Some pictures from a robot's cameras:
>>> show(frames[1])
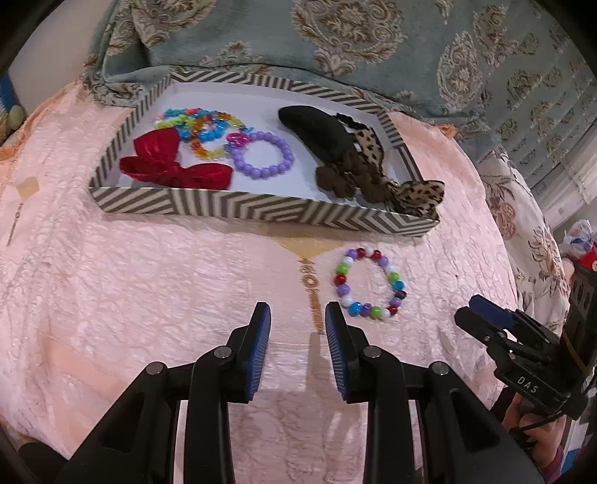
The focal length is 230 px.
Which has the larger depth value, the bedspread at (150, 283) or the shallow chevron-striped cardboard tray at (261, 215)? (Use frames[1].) the shallow chevron-striped cardboard tray
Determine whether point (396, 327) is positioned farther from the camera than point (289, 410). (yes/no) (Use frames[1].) yes
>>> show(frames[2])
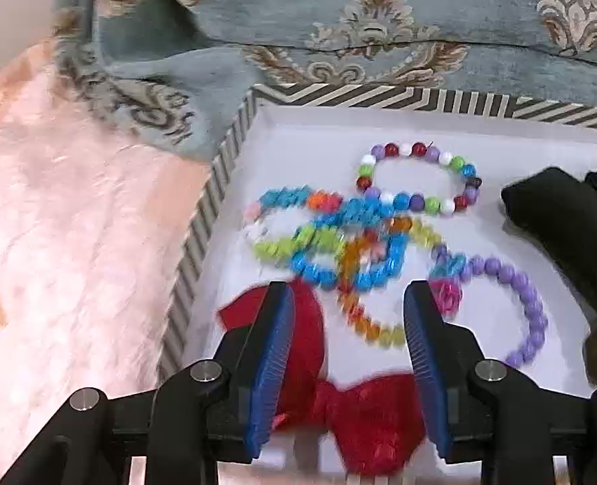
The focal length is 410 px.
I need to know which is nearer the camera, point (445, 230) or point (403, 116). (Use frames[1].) point (445, 230)
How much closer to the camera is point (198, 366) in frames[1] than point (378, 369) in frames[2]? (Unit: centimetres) 12.3 centimetres
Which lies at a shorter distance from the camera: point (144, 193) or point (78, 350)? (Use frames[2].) point (78, 350)
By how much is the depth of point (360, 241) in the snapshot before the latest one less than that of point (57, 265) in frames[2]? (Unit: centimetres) 3.3 centimetres
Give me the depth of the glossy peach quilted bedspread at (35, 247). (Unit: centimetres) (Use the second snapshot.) about 25.1 centimetres
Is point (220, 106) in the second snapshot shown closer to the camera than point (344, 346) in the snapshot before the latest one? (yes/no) no
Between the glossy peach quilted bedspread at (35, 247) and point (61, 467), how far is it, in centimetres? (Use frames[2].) about 24.2 centimetres
